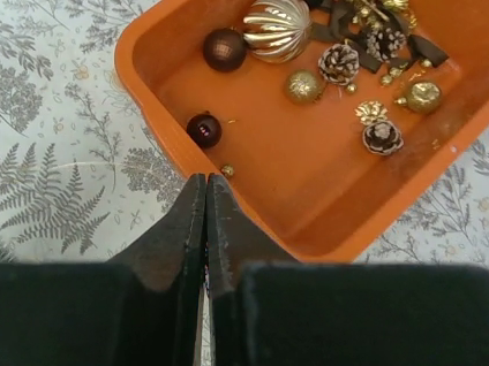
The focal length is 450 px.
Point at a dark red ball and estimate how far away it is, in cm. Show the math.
Pixel: (203, 129)
Endpoints: (192, 117), (217, 142)
Size in the image = √((217 - 192)² + (142 - 117)²) = 35 px
Actual size ≈ 3.7 cm
Distance from the camera = focal length × actual size / size in the image = 450 × 3.7 / 35 = 47.6 cm
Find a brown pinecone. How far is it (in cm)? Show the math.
Pixel: (385, 43)
Endpoints: (367, 44), (404, 44)
Size in the image = 404 - 367 = 37 px
Actual size ≈ 4.2 cm
Distance from the camera = focal length × actual size / size in the image = 450 × 4.2 / 37 = 51.1 cm
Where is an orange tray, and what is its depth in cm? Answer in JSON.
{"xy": [324, 196], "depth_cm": 48.3}
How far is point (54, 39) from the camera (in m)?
0.517
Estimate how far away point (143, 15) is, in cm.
41.6
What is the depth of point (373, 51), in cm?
51.8
